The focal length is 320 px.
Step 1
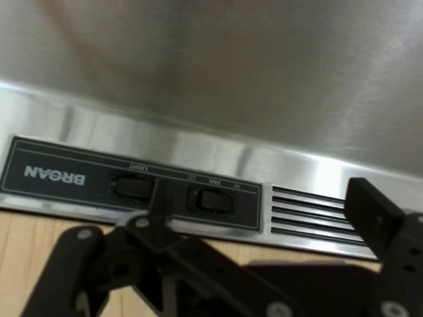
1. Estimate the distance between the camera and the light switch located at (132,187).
0.178 metres
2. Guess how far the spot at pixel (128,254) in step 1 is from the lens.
0.111 metres
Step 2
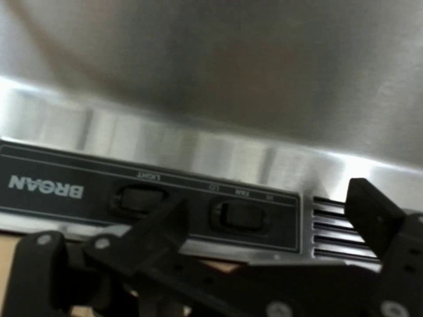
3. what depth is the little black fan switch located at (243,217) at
0.153 metres
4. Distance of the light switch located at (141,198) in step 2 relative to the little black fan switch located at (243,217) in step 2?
0.048 metres
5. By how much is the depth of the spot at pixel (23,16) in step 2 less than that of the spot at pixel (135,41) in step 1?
0.030 metres
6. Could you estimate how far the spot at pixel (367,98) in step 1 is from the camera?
0.181 metres
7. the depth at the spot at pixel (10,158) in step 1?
0.164 metres
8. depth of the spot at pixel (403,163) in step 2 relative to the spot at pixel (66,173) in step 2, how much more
0.047 metres
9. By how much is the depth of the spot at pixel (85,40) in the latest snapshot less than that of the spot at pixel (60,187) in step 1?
0.040 metres
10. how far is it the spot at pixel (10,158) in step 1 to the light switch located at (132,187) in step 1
0.064 metres
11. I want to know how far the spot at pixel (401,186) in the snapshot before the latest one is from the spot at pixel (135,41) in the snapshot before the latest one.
0.213 metres
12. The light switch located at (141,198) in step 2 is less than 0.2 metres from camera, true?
yes
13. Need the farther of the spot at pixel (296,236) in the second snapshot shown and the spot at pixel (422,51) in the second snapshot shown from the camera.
the spot at pixel (296,236) in the second snapshot shown
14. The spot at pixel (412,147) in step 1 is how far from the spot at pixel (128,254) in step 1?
0.198 metres
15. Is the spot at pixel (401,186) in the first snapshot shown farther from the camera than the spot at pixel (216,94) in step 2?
yes
